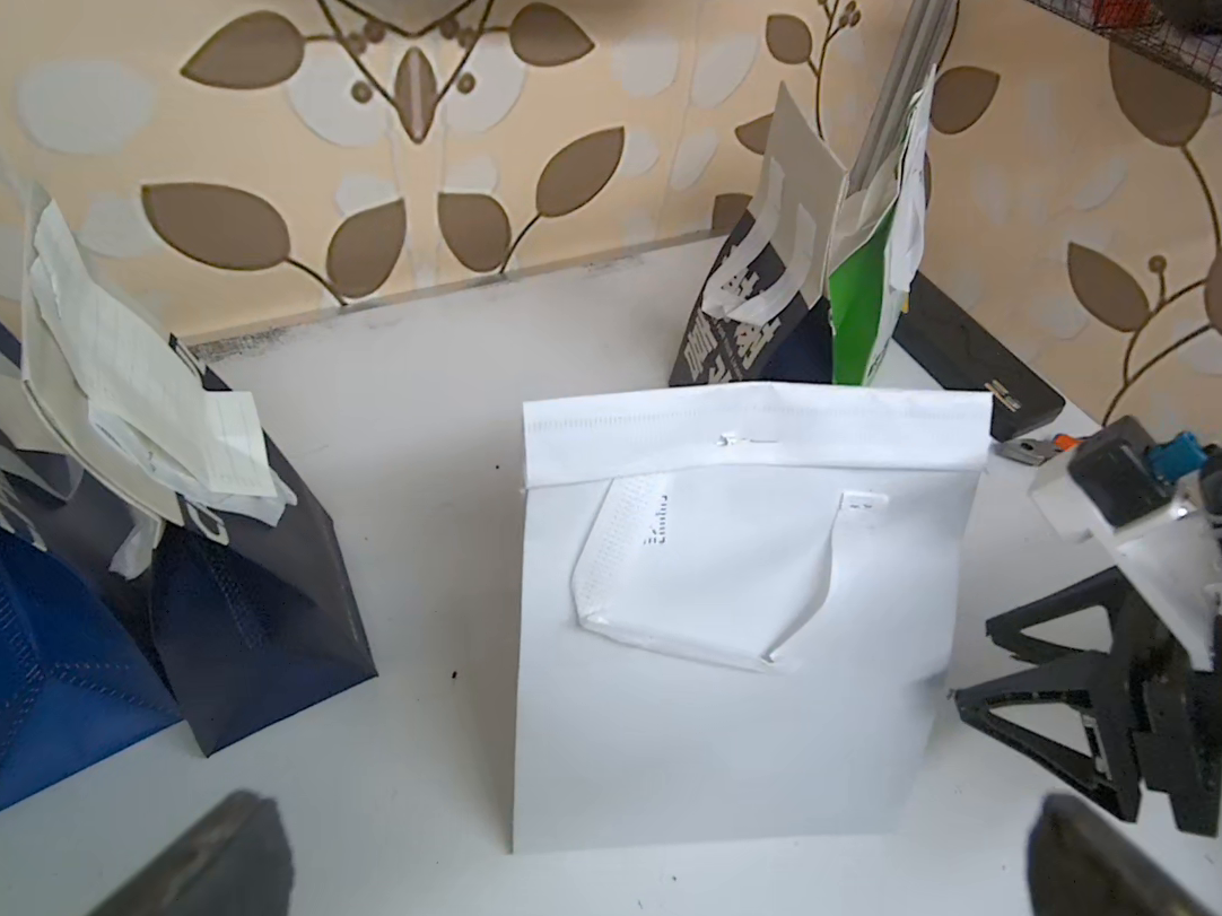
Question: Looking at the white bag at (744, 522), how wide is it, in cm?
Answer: 22.3 centimetres

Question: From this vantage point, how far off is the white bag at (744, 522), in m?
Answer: 0.368 metres

